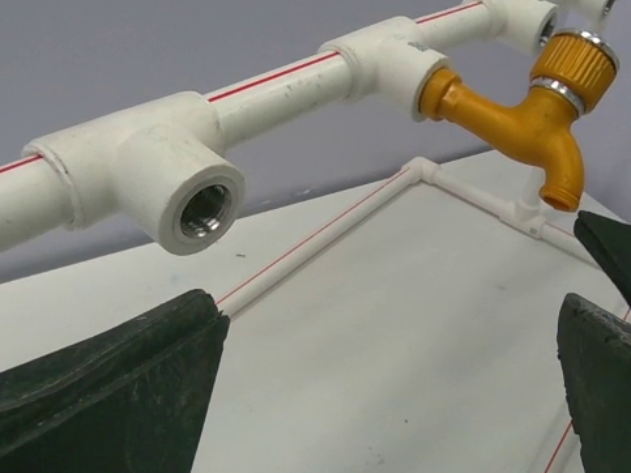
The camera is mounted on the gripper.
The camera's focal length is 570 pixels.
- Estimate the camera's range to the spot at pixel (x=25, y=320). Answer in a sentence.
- That's 64.7 cm.
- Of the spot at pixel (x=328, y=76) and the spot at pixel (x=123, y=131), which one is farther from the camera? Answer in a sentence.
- The spot at pixel (x=328, y=76) lies farther out.
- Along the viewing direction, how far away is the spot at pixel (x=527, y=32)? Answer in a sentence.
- I'd say 37.4 cm.
